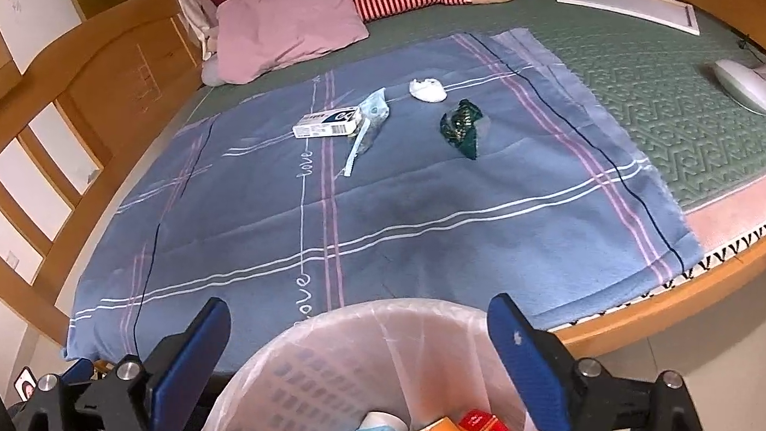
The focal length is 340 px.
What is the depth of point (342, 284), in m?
0.348
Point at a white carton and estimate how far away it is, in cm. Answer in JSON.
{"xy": [326, 124], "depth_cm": 54.2}
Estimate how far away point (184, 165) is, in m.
0.694
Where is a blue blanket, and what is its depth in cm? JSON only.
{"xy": [420, 202], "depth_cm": 39.4}
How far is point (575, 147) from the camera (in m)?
0.367
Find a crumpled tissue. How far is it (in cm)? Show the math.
Position in the image: (426, 90)
Edges: (409, 90), (446, 90)
Size in pixels = 446 - 409 = 37 px
Physical size ≈ 6.1 cm
Depth = focal length * physical size / size in pixels = 340 * 6.1 / 37 = 56.1 cm
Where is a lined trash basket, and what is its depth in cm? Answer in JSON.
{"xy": [278, 377], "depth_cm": 24.5}
